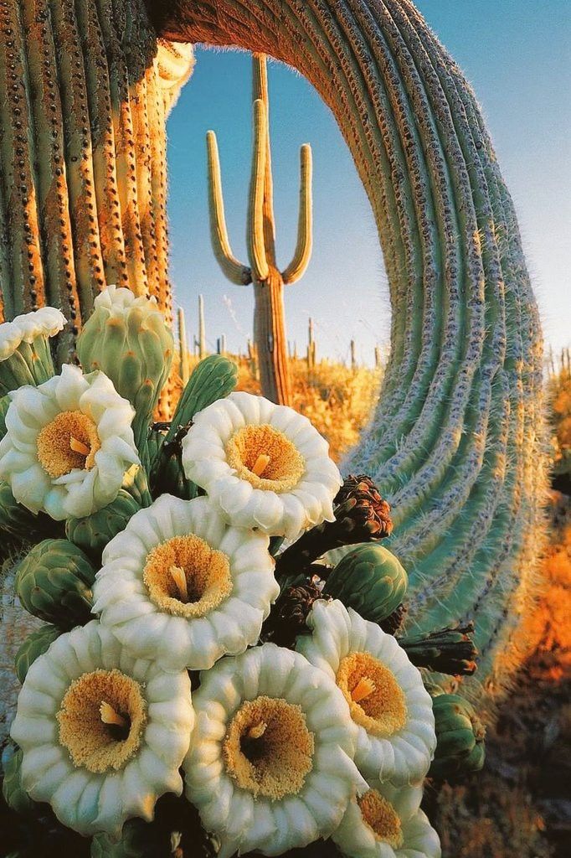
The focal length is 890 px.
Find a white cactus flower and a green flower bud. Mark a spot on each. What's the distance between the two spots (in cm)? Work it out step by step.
White cactus flower: pixel (100, 731), depth ≈ 40.4 cm
Green flower bud: pixel (129, 349), depth ≈ 43.6 cm
Gap across the image ≈ 17.7 cm
Depth gap = 43.6 - 40.4 = 3.2 cm
Straight-line distance = sqrt(gap across the image^2 + depth gap^2) = sqrt(17.7^2 + 3.2^2) = 18.0 cm
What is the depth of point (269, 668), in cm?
40.6
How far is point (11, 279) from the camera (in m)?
0.62
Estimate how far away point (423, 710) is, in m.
0.42
